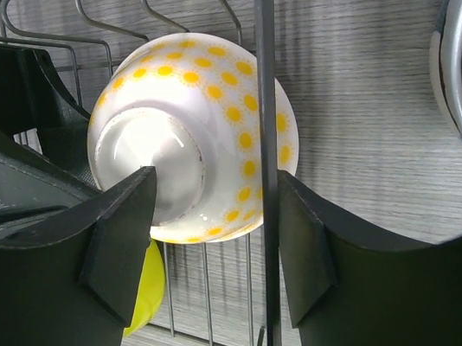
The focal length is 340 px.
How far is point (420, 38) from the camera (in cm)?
16.8
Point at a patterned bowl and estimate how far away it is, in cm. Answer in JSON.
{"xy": [176, 110], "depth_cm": 13.6}
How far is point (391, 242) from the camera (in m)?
0.07
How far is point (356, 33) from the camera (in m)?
0.18
